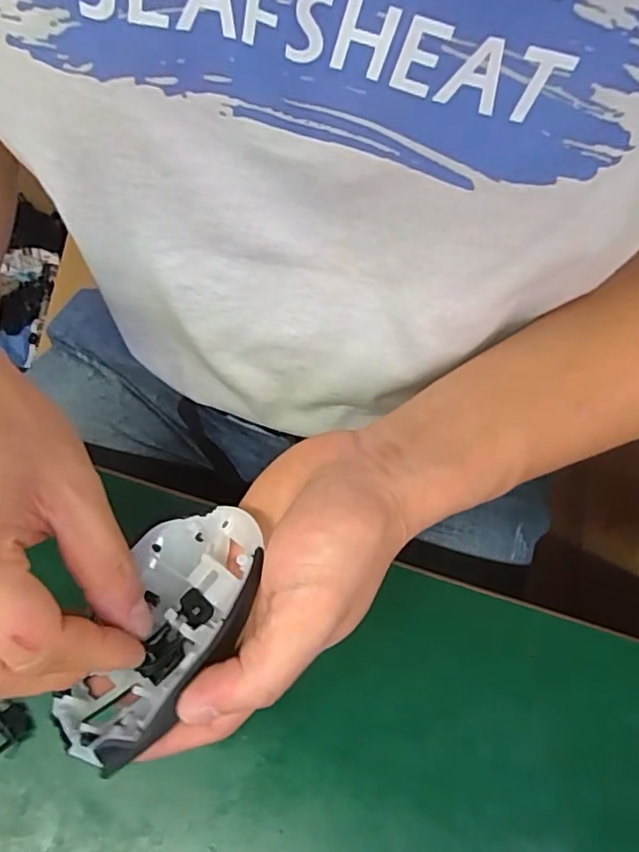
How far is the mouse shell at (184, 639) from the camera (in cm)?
25.6
